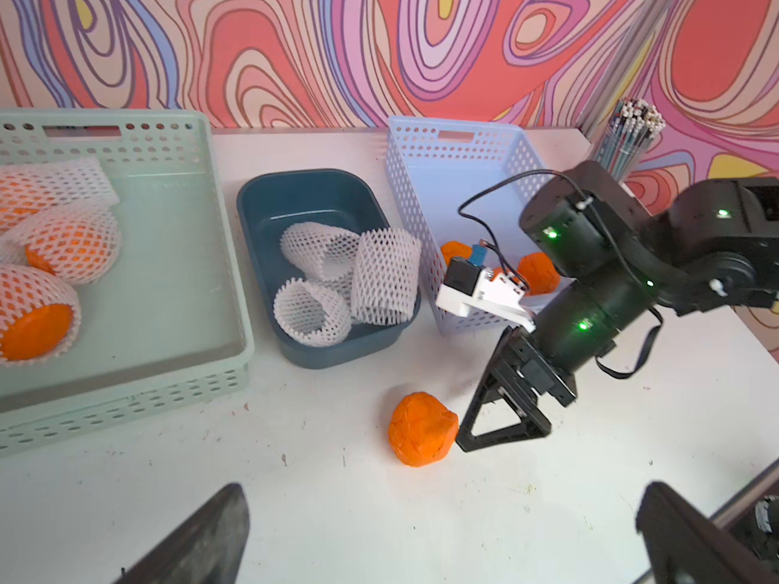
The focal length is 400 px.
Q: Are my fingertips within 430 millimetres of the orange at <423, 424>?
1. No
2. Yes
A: 2
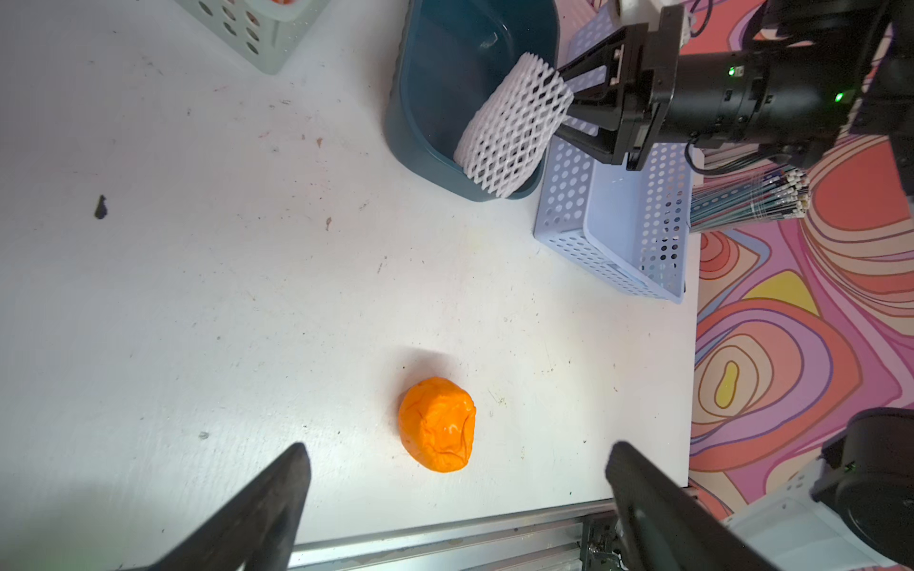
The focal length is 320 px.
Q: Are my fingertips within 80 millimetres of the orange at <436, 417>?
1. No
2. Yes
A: 1
